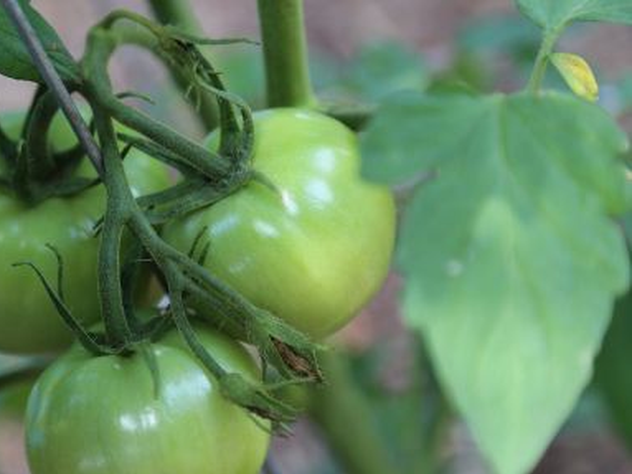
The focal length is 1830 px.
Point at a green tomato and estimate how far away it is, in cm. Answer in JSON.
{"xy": [144, 440], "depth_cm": 48.0}
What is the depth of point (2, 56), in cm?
50.5
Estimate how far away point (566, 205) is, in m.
0.422
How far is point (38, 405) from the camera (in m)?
0.501
